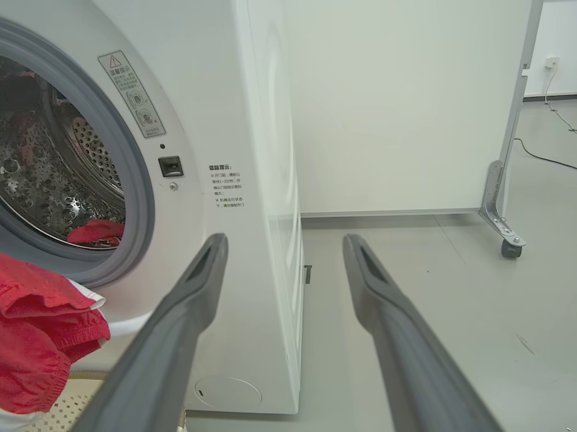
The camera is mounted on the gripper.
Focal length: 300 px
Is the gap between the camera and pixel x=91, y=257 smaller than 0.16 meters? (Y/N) N.
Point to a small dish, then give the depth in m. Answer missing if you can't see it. missing
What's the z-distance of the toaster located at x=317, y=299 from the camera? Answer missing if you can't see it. missing
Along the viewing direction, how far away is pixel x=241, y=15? Approx. 0.226 meters.
